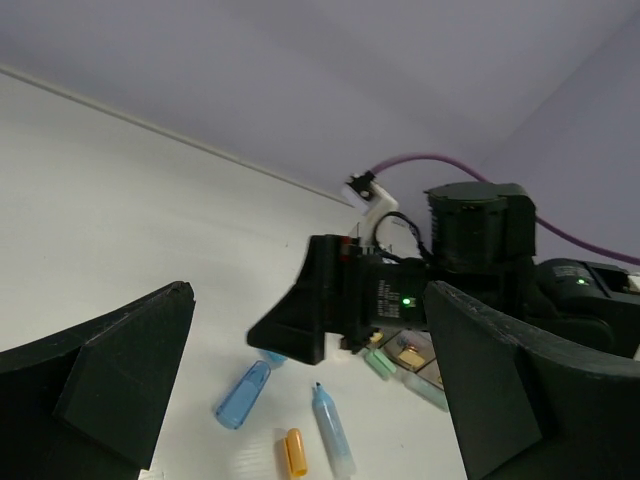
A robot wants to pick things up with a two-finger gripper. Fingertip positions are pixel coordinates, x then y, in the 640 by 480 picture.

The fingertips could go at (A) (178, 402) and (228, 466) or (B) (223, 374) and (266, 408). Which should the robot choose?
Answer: B

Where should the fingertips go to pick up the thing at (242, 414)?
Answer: [[226, 378], [262, 408]]

